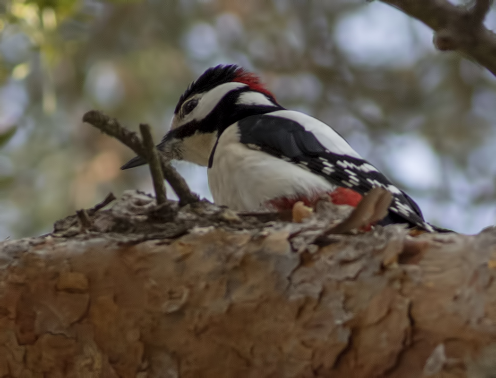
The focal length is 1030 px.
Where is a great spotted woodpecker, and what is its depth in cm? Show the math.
Position in the image: (270, 149)
Opposite edges: (176, 109), (439, 228)
Size in pixels = √((439 − 176)² + (228 − 109)²) = 289 px
Real size ≈ 15.5 cm
Distance = focal length × real size ÷ size in pixels = 1030 × 15.5 ÷ 289 = 55.2 cm
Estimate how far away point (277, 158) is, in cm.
53.9
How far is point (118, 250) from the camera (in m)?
0.425
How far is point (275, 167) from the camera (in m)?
0.530
